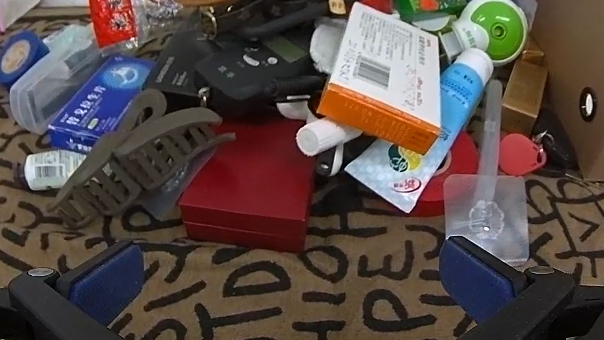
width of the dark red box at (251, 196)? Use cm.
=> about 7 cm
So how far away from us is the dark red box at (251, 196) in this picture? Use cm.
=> about 26 cm
